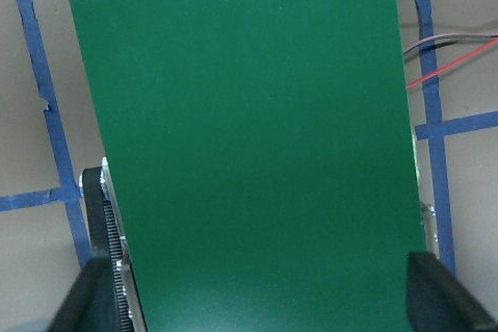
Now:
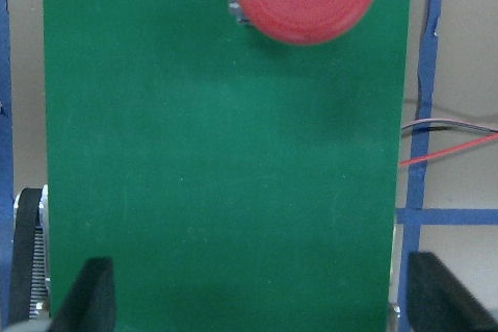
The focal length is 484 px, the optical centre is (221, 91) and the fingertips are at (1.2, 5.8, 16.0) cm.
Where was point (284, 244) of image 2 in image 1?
[318, 169]
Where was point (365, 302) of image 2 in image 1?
[399, 207]
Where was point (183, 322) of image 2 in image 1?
[241, 259]
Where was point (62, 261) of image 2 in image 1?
[132, 221]
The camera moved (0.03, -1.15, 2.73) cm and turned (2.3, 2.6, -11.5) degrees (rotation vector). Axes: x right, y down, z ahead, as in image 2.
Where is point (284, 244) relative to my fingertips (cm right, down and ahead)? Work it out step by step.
Match in image 1: (318, 169)
Lens distortion: small
Without the rotation = (318, 169) rotated by (-2.3, -2.6, 11.5) degrees = (277, 204)
Shift in y = 204 - 244 = -40 px
Pixels from centre = 204 - 91 = 113 px
Depth = (focal length * move down - pixels from centre * move ahead) / shift = (484 * (-1.15) - 113 * 2.73) / (-40) = (-556.6 - 308.49) / (-40) = -865.09 / (-40) = 21.6 cm
Right of the camera = (x - centre x) * depth / focal length = (284 - 221) * 21.6 / 484 = 2.8 cm
Down from the camera = (y - centre y) * depth / focal length = (244 - 91) * 21.6 / 484 = 6.8 cm
From the fingertips = (right, down, depth) - fingertips = (2.8, 6.8, 21.6) - (1.2, 5.8, 16.0) = (1.6, 1.0, 5.6) cm
Between the fingers? no
